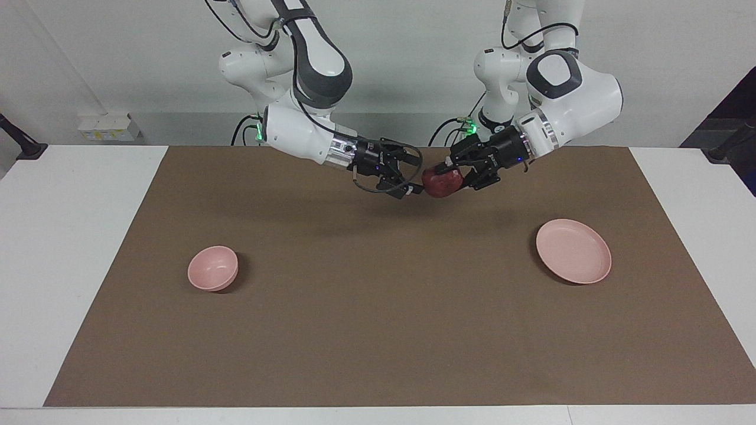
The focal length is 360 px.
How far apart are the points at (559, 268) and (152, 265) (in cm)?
108.3
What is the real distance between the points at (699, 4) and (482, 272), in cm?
155.2
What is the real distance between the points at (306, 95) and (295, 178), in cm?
51.7
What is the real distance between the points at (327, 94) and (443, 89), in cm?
131.7
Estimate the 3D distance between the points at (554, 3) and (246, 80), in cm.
86.1
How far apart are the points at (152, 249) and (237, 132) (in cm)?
63.9
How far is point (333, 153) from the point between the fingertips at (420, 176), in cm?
20.9
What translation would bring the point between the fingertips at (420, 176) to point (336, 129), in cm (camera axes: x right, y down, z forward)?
-17.4, -8.0, -10.1
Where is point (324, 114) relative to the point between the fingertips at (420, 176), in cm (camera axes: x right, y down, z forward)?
-20.0, -11.5, -7.8
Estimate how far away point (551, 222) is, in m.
1.040
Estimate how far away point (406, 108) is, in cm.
191.0
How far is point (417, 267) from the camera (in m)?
0.971
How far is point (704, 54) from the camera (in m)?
1.684
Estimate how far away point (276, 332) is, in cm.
86.6
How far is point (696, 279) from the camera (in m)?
0.969
